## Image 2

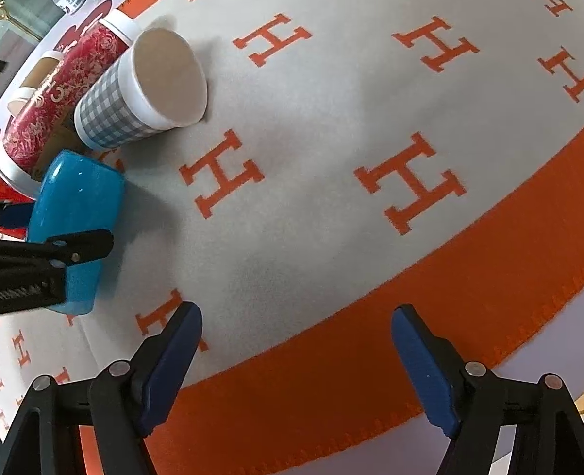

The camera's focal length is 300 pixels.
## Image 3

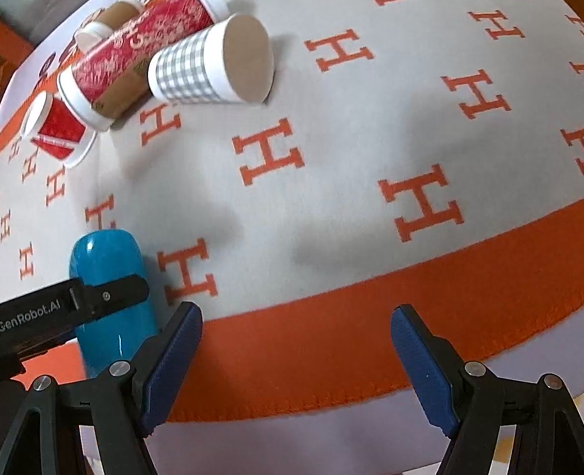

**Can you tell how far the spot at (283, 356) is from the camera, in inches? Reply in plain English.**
That's 7.5 inches.

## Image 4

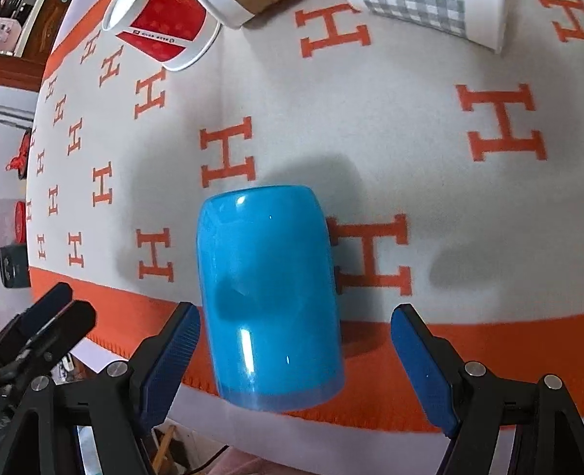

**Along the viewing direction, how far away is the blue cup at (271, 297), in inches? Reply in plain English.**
Estimated at 5.0 inches.

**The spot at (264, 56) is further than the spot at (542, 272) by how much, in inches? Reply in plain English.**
That's about 2.5 inches.

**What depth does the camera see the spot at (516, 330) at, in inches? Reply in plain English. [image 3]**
6.0 inches.

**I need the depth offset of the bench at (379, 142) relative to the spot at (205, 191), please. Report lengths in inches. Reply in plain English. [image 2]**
Looks like -1.0 inches.

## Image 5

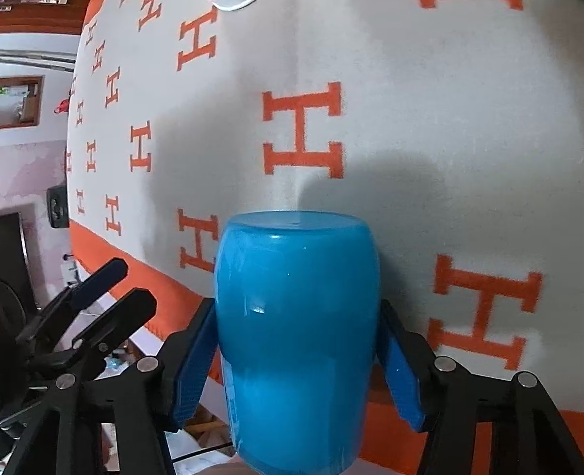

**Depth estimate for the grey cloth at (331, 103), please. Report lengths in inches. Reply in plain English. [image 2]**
About 6.8 inches.

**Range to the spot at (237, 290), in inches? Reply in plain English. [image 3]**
Maybe 8.1 inches.

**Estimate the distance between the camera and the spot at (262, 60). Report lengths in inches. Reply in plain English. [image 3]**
I'd estimate 8.2 inches.

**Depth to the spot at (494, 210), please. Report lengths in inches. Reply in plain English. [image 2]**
Roughly 5.5 inches from the viewpoint.

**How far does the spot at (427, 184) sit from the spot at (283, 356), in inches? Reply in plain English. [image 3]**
I get 6.0 inches.

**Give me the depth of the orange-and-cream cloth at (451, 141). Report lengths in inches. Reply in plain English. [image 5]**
Approximately 3.8 inches.

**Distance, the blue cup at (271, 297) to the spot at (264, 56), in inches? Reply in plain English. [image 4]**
I get 6.5 inches.

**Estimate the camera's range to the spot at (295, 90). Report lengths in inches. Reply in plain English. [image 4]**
6.9 inches from the camera.

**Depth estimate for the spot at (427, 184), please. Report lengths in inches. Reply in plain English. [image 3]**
Close to 7.3 inches.

